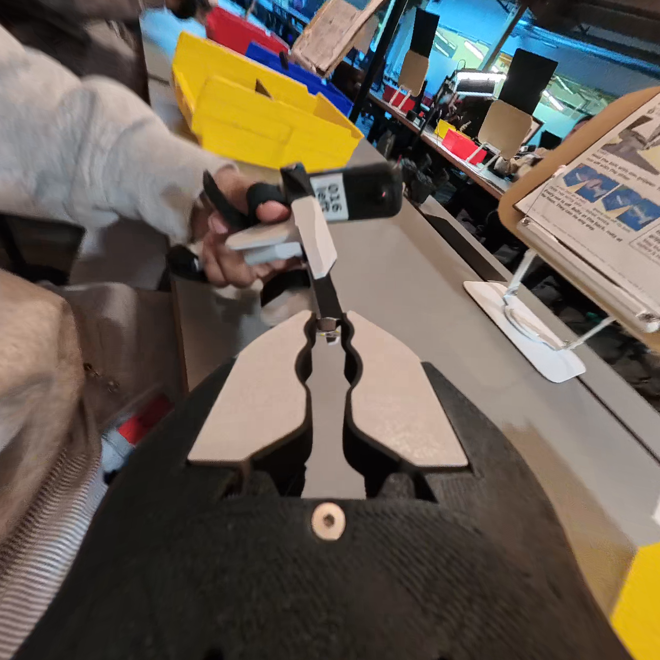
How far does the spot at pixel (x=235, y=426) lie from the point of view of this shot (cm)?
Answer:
~7.2 centimetres
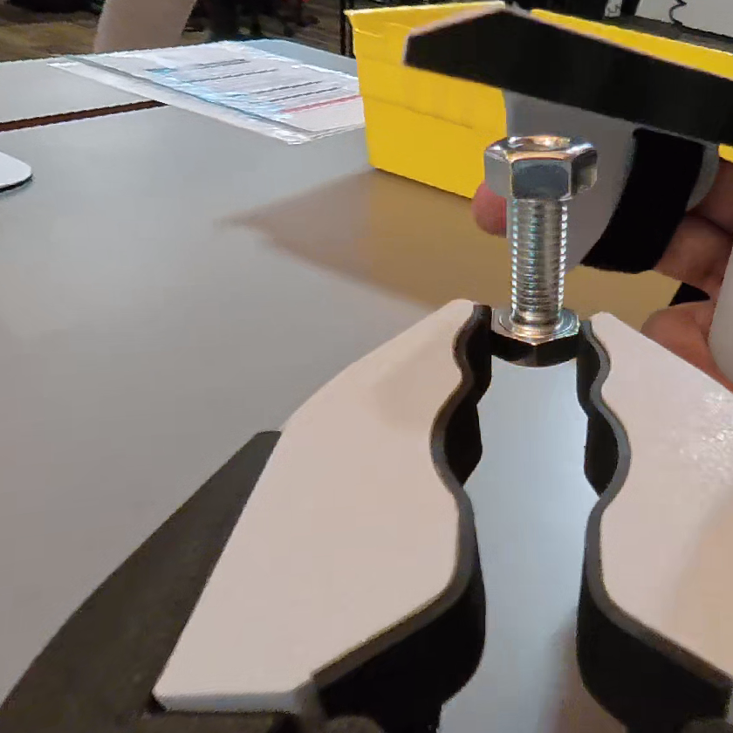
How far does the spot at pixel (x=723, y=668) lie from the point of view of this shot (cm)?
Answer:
~5.9 centimetres
